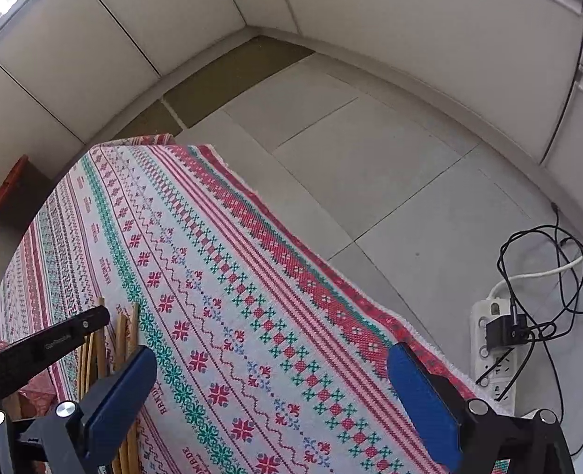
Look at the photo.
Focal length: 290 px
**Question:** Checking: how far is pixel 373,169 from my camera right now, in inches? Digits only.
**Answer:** 21

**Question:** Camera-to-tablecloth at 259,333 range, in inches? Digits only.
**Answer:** 7

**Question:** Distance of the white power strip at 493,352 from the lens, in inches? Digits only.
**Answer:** 12

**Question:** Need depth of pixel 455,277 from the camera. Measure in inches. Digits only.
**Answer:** 16

